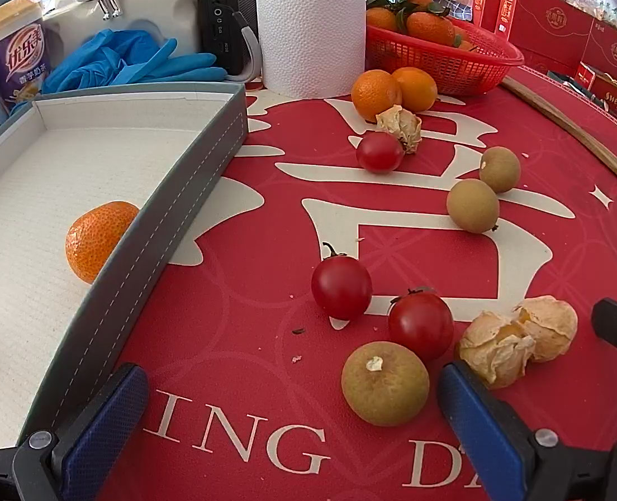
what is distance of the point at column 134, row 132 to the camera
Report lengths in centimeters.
Looks like 20.7 cm.
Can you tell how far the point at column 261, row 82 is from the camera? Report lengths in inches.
The camera is 10.0 in from the point at column 261, row 82.
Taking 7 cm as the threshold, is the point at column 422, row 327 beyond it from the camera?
yes
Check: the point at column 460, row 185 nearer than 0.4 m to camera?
yes
